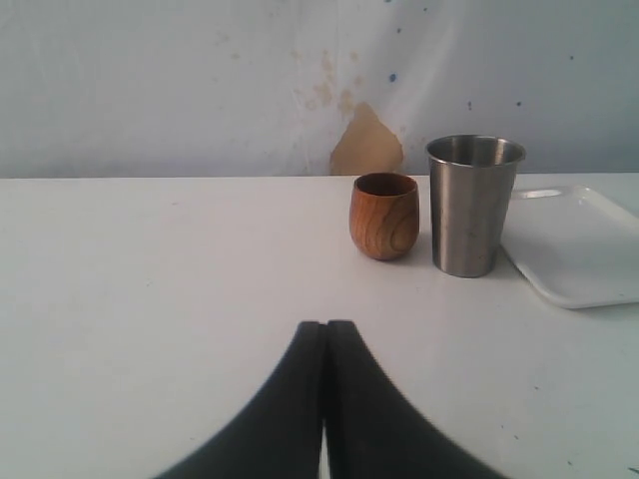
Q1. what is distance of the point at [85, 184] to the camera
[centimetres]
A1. Approx. 73.0 cm.

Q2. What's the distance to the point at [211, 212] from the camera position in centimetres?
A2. Approx. 63.0 cm.

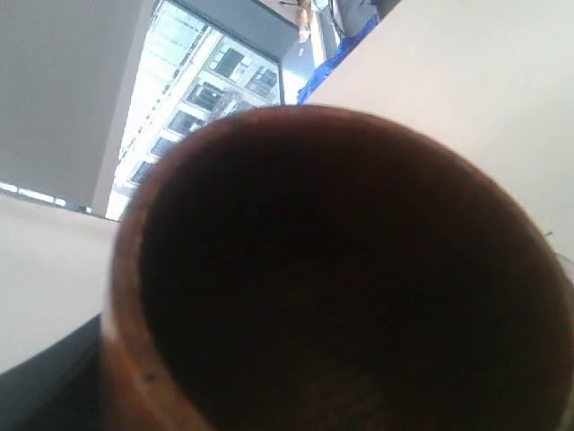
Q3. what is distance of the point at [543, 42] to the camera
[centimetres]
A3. Approx. 31.5 cm.

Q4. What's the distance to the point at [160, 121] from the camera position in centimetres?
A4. Approx. 293.6 cm.

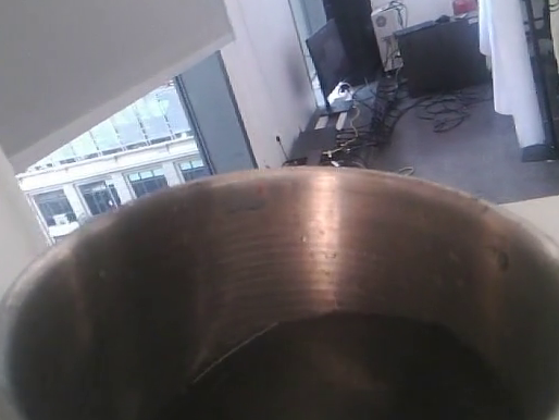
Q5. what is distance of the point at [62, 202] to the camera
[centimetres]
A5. Approx. 281.8 cm.

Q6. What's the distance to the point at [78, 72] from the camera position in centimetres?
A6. Approx. 120.1 cm.

